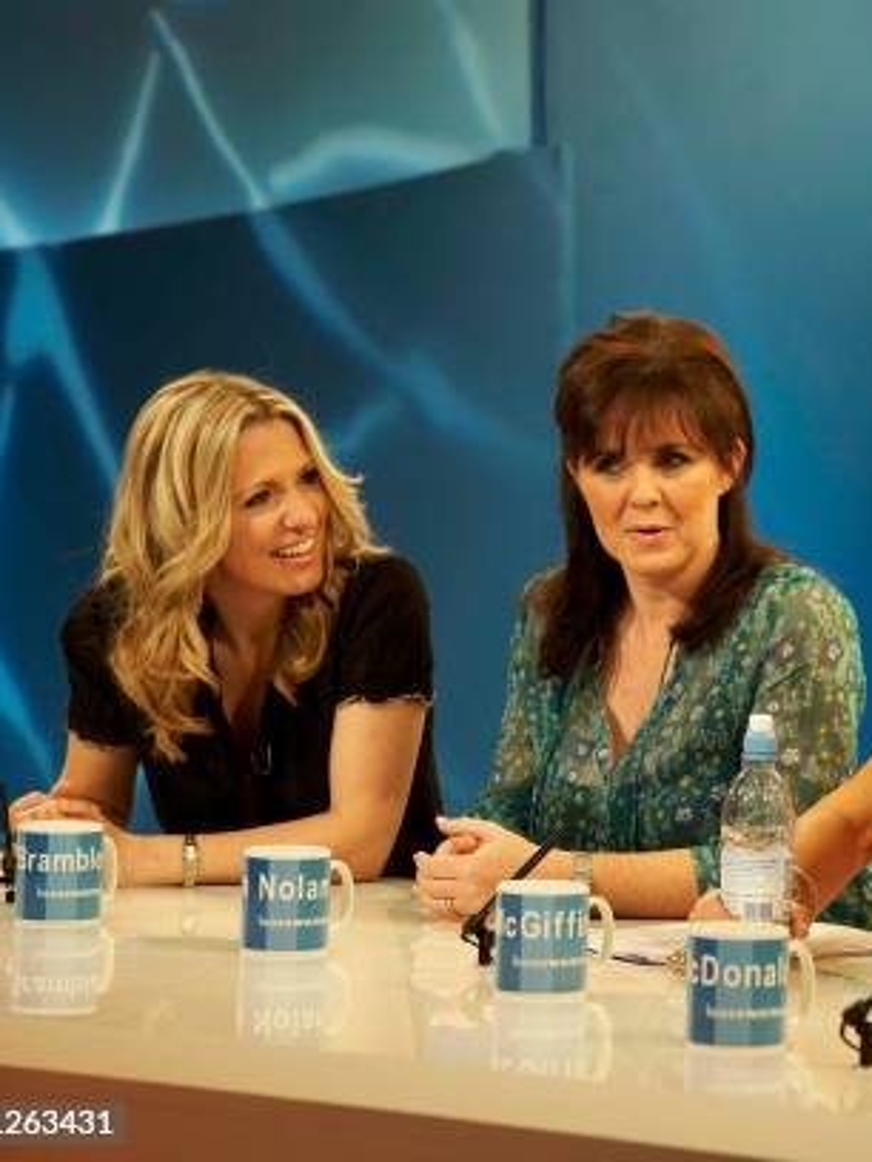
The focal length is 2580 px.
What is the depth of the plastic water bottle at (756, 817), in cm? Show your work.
Endpoints: (762, 713), (751, 921)
Physical size ≈ 24.2 cm
Apparent size = √((762 − 751)² + (921 − 713)²) = 208 px
Depth = focal length × physical size ÷ apparent size = 2580 × 24.2 ÷ 208 = 300.2 cm
